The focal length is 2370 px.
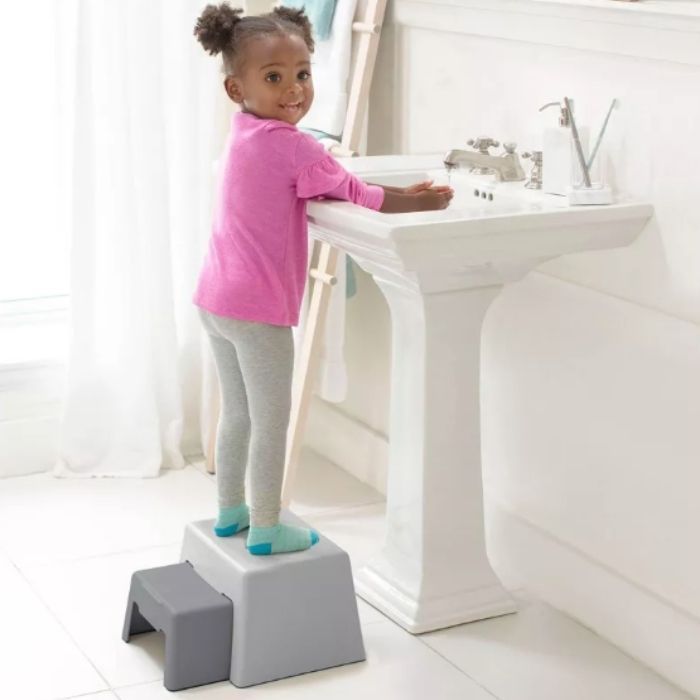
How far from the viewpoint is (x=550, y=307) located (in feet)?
16.0

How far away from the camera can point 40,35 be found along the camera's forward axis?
6241mm

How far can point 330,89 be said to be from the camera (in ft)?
18.6

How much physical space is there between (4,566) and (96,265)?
1.08 meters

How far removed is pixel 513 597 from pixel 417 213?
1.05m

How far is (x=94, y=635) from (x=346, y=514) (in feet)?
4.04

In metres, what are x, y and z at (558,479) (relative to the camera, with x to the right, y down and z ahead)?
(0.44, 0.27, 4.97)

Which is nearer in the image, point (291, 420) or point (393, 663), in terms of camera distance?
point (393, 663)

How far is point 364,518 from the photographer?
230 inches

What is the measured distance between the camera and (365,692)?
444 cm

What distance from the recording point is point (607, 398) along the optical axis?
468 cm

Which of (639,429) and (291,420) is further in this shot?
(291,420)

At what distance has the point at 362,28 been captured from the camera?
218 inches

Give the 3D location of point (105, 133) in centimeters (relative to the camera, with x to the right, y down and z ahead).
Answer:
(-62, -55, 600)

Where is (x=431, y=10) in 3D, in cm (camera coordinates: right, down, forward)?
(18, -76, 532)

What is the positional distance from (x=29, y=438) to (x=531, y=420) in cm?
178

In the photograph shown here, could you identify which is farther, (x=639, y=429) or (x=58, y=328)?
(x=58, y=328)

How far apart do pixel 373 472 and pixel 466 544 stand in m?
1.30

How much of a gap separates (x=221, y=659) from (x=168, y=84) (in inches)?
81.9

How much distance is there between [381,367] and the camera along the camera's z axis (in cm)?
608

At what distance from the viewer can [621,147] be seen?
4.48 meters
